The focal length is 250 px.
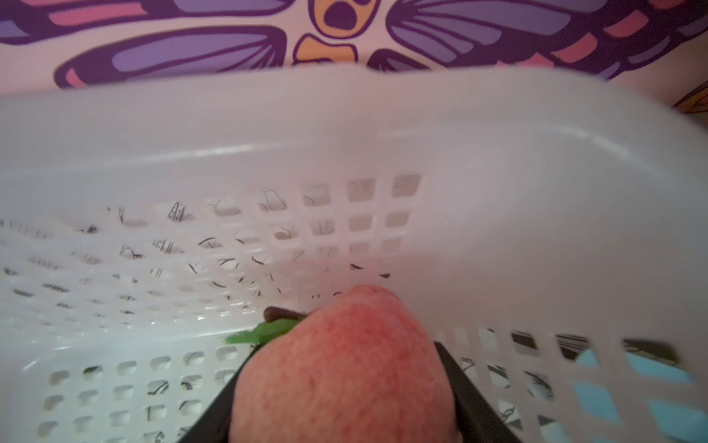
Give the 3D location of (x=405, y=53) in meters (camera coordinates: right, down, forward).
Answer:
(0.032, -0.085, 0.138)

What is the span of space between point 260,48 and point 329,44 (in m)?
0.036

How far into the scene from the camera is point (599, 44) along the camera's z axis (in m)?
0.144

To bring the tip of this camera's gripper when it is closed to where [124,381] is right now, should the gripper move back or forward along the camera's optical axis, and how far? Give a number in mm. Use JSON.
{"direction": "forward", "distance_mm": 32}

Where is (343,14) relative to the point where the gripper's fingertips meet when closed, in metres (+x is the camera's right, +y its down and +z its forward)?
(-0.003, -0.141, 0.024)

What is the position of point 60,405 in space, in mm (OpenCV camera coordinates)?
(-142, 86, 123)

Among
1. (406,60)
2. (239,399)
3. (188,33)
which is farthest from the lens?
(406,60)

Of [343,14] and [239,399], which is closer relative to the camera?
[239,399]

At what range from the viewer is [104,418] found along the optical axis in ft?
0.402

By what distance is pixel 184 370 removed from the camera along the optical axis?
12.9cm

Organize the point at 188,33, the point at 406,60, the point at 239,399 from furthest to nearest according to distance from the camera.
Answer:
the point at 406,60, the point at 188,33, the point at 239,399

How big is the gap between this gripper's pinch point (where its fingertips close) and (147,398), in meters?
0.111

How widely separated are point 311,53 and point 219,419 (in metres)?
0.149

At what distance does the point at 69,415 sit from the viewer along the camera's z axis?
122mm

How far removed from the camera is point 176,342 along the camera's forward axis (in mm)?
133

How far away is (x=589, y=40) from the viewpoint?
0.142 m

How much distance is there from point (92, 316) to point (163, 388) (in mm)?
47

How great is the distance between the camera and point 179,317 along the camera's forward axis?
0.410ft

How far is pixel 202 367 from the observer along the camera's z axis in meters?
0.130

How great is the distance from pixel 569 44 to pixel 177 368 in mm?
273

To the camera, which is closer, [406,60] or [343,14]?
[343,14]

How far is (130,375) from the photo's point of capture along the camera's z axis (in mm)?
128

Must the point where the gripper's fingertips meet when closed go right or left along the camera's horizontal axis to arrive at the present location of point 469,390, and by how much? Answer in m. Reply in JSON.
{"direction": "right", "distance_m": 0.034}

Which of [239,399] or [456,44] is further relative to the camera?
[456,44]

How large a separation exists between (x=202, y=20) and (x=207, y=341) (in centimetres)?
14.9

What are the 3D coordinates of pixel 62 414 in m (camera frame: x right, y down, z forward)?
(-0.140, 0.090, 0.122)

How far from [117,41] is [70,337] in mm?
137
